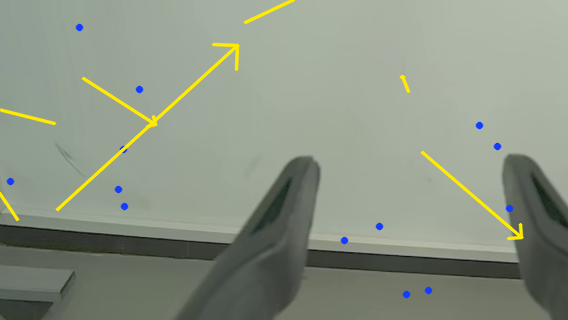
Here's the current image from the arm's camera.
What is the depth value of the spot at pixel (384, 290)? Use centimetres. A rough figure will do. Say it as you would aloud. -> Seventy-nine centimetres
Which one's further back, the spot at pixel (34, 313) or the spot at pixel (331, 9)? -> The spot at pixel (34, 313)
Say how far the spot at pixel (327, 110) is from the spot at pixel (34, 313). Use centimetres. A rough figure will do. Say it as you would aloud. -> Forty-nine centimetres
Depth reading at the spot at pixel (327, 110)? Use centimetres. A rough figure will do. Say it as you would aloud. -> Sixty-eight centimetres
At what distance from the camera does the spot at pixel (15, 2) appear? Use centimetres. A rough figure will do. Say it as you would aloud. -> Sixty-six centimetres
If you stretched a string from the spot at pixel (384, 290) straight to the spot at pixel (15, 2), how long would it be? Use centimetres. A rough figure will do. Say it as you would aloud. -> Sixty-eight centimetres
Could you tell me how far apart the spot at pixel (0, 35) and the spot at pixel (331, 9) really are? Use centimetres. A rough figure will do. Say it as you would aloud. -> Forty-four centimetres
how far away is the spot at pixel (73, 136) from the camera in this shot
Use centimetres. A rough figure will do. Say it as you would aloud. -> Seventy-five centimetres
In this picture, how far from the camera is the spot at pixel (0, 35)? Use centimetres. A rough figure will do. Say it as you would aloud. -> Sixty-eight centimetres
